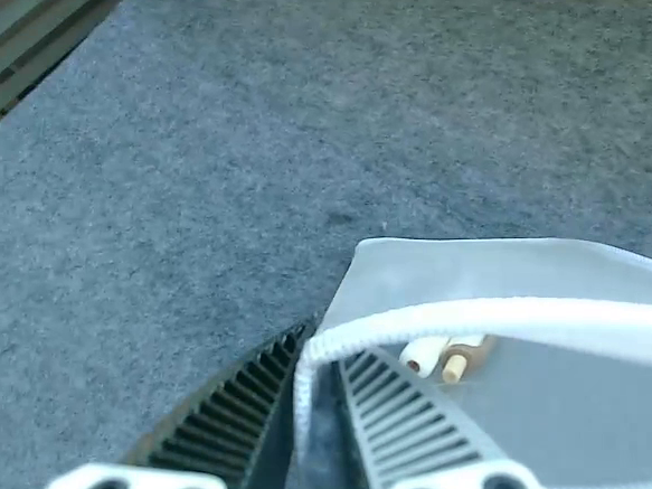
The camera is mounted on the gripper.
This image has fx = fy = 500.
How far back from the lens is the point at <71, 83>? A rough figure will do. 0.37 metres.
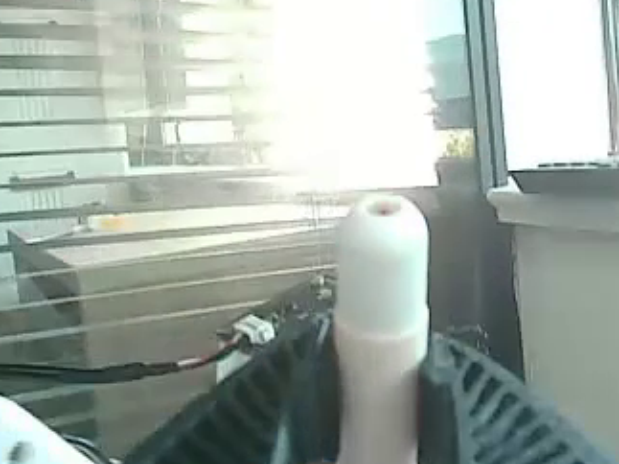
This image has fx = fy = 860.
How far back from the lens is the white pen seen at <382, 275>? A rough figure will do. 0.12 metres.
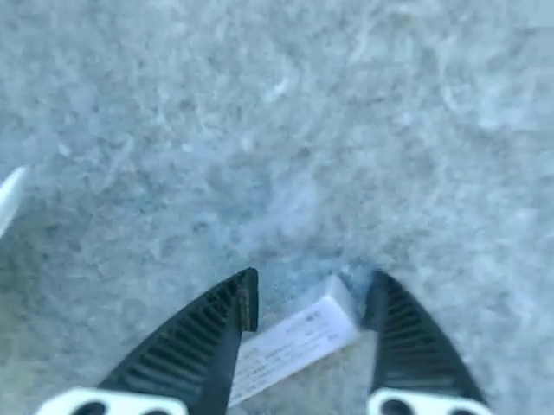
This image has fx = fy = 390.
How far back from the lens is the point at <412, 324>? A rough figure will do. 0.10 metres.
